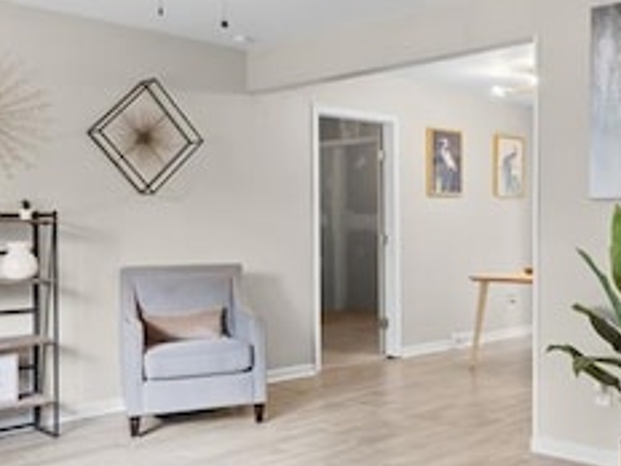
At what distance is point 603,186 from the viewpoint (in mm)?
3527

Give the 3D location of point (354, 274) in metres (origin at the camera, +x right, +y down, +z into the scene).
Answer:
(0.53, 0.45, 8.47)

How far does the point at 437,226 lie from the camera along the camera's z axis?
7051 millimetres

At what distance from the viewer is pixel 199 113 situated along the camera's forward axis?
18.4ft

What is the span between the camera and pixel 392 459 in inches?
152

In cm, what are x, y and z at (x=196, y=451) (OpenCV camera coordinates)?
(-55, 113, 420)

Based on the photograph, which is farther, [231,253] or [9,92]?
[231,253]

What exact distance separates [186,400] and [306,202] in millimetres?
2116

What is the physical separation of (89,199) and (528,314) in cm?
452

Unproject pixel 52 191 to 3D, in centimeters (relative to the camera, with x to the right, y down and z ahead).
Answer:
(-149, -25, 502)

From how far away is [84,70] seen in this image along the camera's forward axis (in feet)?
16.8

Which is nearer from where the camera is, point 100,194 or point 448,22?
point 448,22

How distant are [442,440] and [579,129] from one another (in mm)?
1811

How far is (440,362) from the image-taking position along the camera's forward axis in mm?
6454

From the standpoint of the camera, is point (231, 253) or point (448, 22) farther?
point (231, 253)

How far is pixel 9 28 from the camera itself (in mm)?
4840

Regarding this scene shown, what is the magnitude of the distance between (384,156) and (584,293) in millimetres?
3352

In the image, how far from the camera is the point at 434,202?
7031 millimetres

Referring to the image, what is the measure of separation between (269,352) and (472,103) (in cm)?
315

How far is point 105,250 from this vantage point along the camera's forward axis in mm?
5219

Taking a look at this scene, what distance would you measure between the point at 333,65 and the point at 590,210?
2140 millimetres
